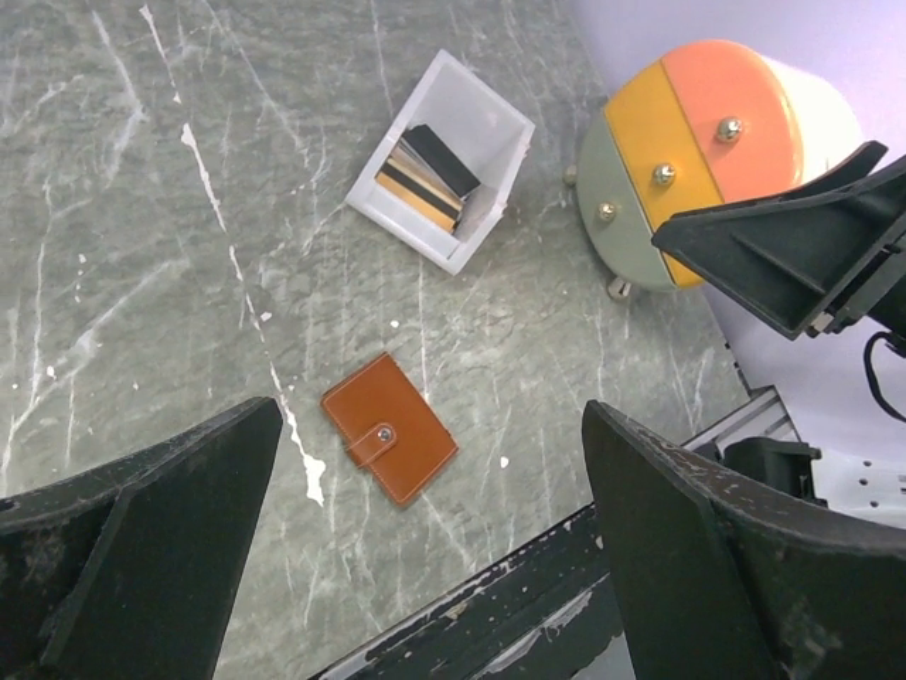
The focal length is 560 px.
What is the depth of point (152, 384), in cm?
37.9
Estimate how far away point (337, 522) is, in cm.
41.4
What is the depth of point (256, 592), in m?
0.371
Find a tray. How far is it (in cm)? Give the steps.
Pixel: (450, 252)
Edges: (392, 125), (507, 202)
Size in pixels = √((507 − 392)² + (202 − 125)²) = 138 px
Physical size ≈ 12.2 cm
Depth = focal length × physical size ÷ size in pixels = 560 × 12.2 ÷ 138 = 49.5 cm
